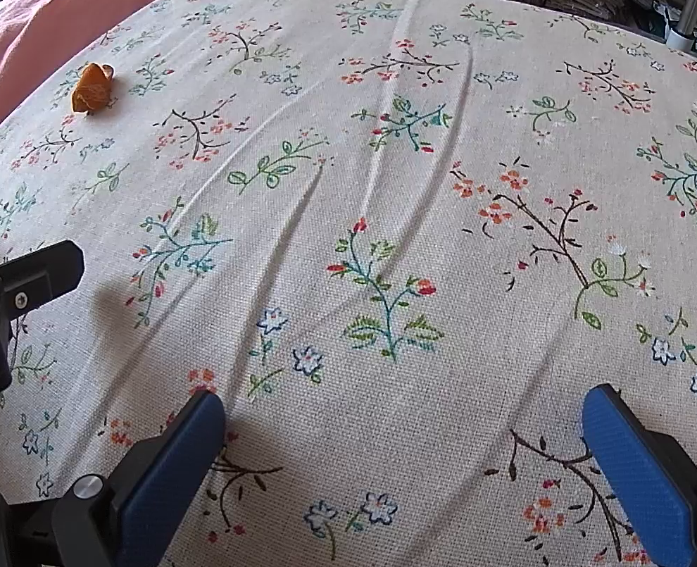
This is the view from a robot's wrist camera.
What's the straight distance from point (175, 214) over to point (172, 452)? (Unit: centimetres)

about 10.5 centimetres

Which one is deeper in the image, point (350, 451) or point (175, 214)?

point (175, 214)

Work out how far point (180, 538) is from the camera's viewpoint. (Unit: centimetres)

about 9.7 centimetres

